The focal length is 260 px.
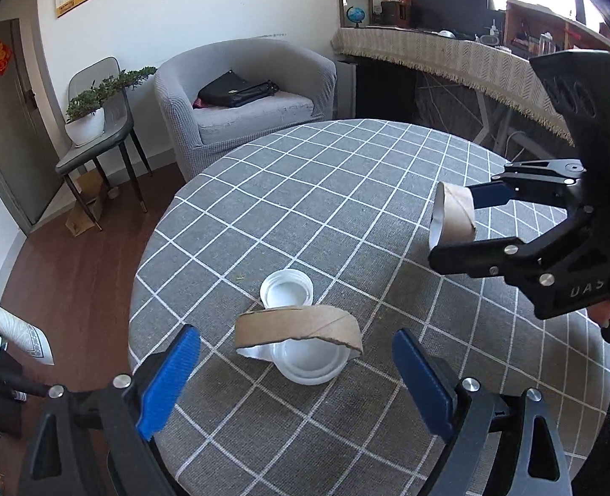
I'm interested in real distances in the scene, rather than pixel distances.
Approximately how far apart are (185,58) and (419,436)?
1.476 metres

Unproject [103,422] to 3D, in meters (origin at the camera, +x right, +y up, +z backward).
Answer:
(-0.055, -0.048, -0.043)

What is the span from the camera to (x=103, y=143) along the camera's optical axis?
797 millimetres

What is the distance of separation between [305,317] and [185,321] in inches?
3.32

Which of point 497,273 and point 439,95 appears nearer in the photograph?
point 497,273

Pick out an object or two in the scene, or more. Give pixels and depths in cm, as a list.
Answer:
- smaller white screw cap (287, 289): 15.9 cm
- larger white lid (311, 364): 12.0 cm

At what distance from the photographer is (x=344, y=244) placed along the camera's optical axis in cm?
18.4

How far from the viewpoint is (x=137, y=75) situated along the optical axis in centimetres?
84.8

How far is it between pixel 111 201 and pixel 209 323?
5.140 ft

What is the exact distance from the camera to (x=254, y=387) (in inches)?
4.67

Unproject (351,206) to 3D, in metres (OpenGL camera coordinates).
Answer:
(0.038, 0.034, -0.212)

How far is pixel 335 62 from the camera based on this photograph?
1284 millimetres

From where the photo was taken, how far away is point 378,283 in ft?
0.525

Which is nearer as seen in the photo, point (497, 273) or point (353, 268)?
point (497, 273)

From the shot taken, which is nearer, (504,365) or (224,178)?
(504,365)

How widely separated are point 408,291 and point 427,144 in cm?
24.3

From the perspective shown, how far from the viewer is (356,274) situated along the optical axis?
0.166 meters

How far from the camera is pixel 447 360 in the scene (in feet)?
0.396
